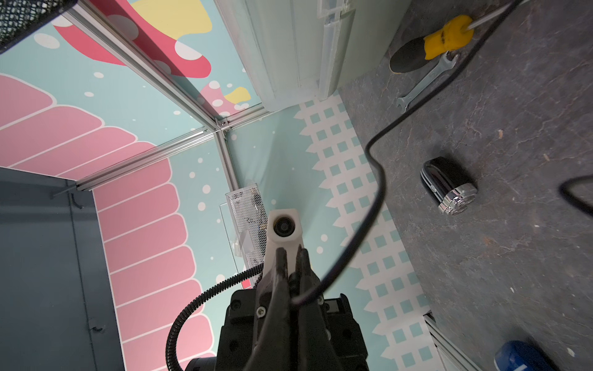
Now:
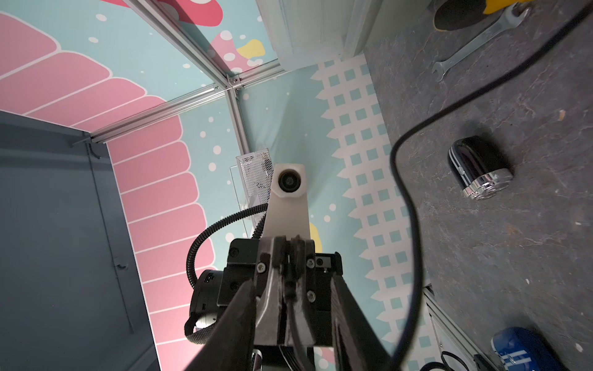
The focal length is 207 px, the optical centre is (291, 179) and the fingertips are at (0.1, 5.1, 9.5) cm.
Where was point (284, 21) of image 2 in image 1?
[265, 71]
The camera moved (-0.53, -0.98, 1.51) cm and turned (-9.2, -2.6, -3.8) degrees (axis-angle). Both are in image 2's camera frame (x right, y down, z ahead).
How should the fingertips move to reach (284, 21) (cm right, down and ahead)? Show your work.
Match in image 1: (265, 71)
Lens distortion: small
Corrected for the turn = (265, 71) rotated by (9.2, 2.6, 3.8) degrees = (281, 24)
Shift in x = 281 − 284 = -3 px, too small to triangulate
Depth by eye ≈ 23.9 cm
Right of the camera ≈ -0.8 cm
Down from the camera ≈ -17.0 cm
Offset = (right, down, depth) − fingertips = (-0.8, -17.0, 23.9) − (0.1, 5.1, 9.5) = (-0.9, -22.1, 14.4) cm
Between the fingers? no
